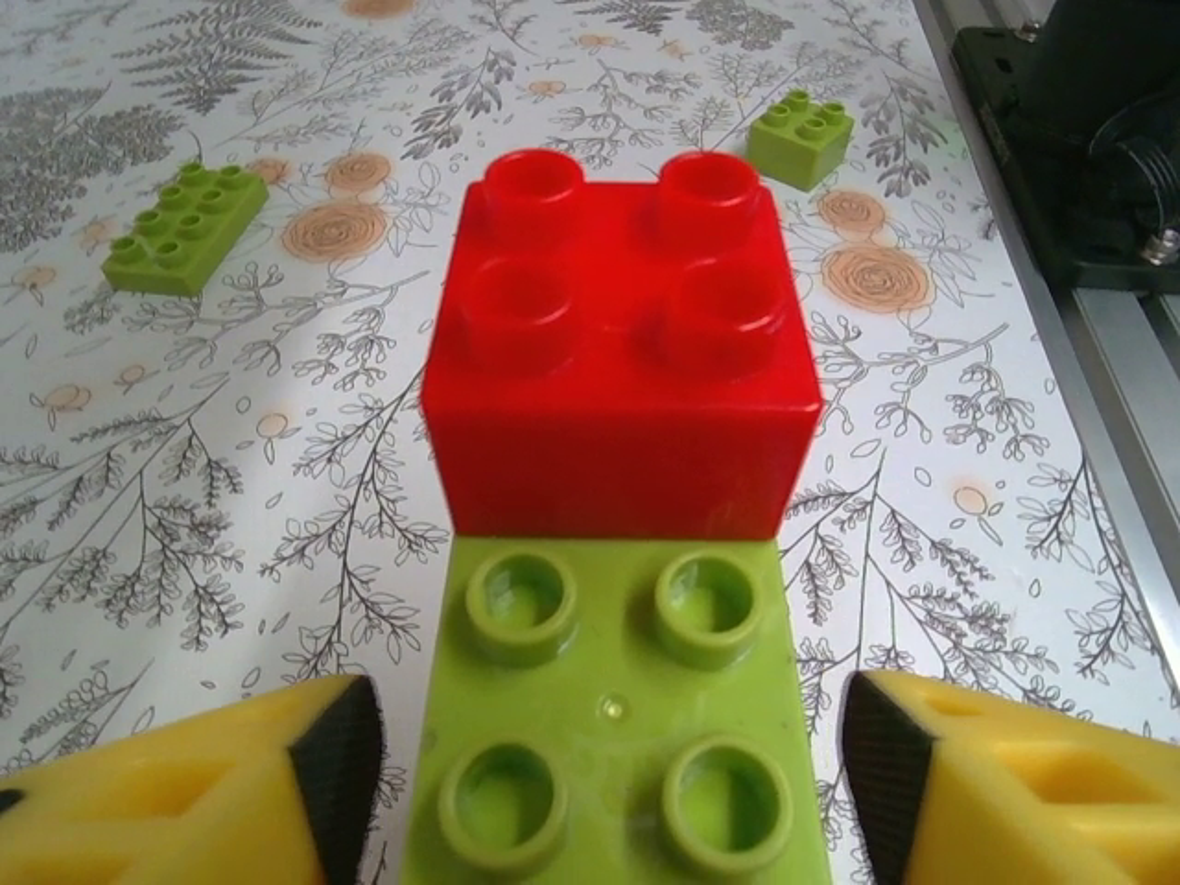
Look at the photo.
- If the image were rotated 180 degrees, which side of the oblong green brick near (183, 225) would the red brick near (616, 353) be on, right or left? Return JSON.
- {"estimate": "left"}
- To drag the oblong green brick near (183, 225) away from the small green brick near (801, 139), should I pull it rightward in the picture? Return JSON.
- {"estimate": "no"}
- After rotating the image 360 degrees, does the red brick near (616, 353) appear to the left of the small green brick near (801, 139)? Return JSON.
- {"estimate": "yes"}
